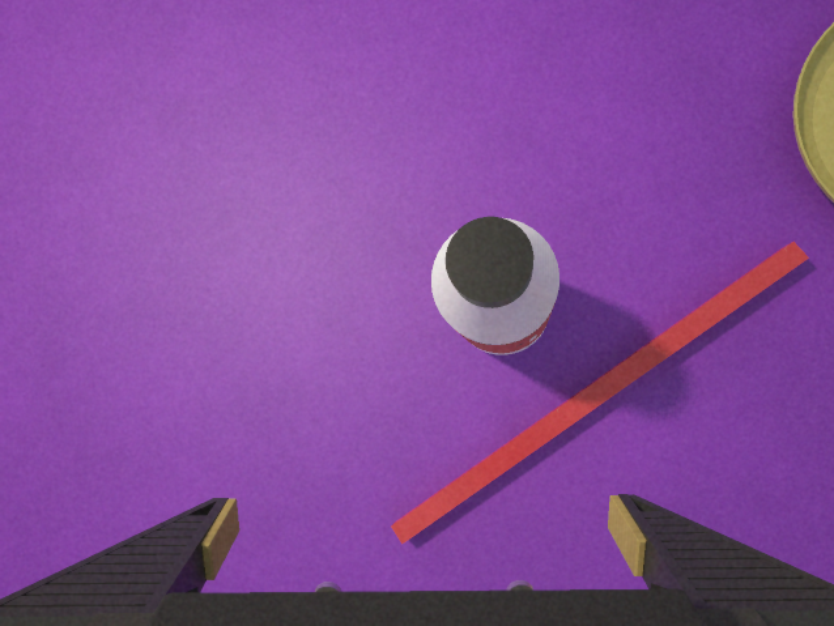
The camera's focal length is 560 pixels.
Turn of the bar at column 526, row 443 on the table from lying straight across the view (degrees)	35°
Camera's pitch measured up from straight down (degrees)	13°
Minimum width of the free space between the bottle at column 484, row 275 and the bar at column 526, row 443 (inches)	1.3 inches
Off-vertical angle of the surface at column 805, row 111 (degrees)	63°
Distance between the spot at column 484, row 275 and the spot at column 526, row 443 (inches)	4.9 inches
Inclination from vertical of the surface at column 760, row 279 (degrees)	90°
